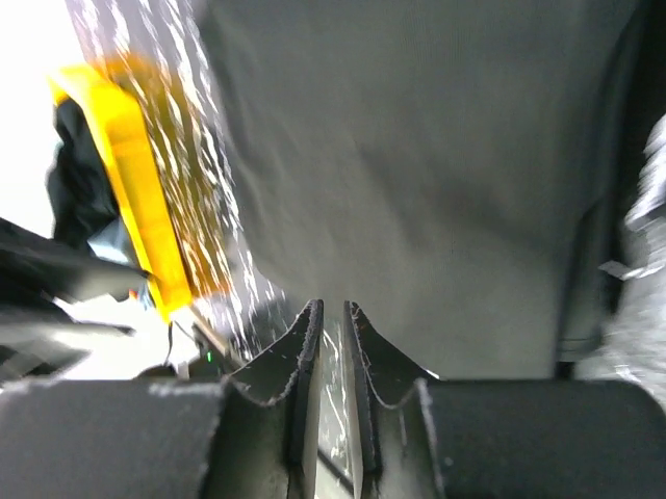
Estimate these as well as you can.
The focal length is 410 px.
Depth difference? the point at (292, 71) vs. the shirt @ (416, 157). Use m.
Approximately 0.037 meters
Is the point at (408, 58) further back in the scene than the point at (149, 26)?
No
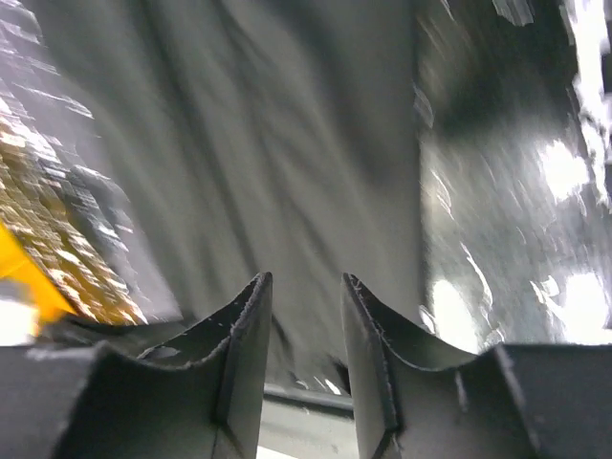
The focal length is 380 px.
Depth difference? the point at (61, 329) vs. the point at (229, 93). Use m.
Approximately 0.076 meters
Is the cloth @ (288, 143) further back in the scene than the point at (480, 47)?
Yes
